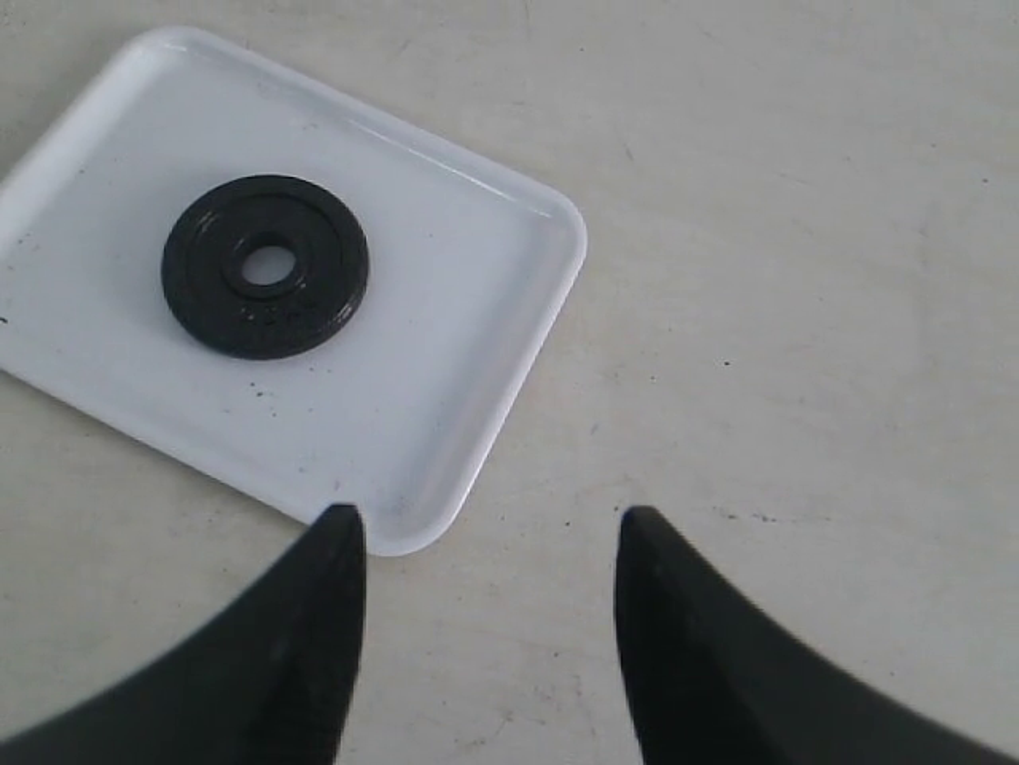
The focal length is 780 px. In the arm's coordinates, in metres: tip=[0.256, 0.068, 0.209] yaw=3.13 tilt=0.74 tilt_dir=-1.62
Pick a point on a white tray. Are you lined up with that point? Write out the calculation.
White tray: pixel (379, 421)
Going straight down, the gripper lands at: (471, 627)
Gap right in the image ~ -0.044 m
Gap up in the image ~ 0.084 m
Image right, in the arm's axes = (cos(yaw), sin(yaw)) = (cos(3.13), sin(3.13)) = (-1.000, 0.012)
Image up, in the arm's axes = (-sin(yaw), cos(yaw)) = (-0.012, -1.000)
Move = gap right * image right + gap up * image up = -0.044 * (-1.000, 0.012) + 0.084 * (-0.012, -1.000) = (0.043, -0.085) m
New position = tip + move = (0.256, 0.068) + (0.043, -0.085) = (0.299, -0.017) m
Distance to move = sqrt(0.043**2 + (-0.085)**2) = 0.095 m
Lined up (within 0.02 m)? 0.095 >= 0.02, so no
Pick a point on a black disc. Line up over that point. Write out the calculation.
Black disc: pixel (245, 319)
Going straight down, the gripper lands at: (471, 627)
Gap right in the image ~ -0.104 m
Gap up in the image ~ 0.126 m
Image right, in the arm's axes = (cos(yaw), sin(yaw)) = (cos(3.13), sin(3.13)) = (-1.000, 0.012)
Image up, in the arm's axes = (-sin(yaw), cos(yaw)) = (-0.012, -1.000)
Move = gap right * image right + gap up * image up = -0.104 * (-1.000, 0.012) + 0.126 * (-0.012, -1.000) = (0.102, -0.127) m
New position = tip + move = (0.256, 0.068) + (0.102, -0.127) = (0.358, -0.059) m
Distance to move = sqrt(0.102**2 + (-0.127)**2) = 0.163 m
Lined up before the move (within 0.02 m)? 0.163 >= 0.02, so no
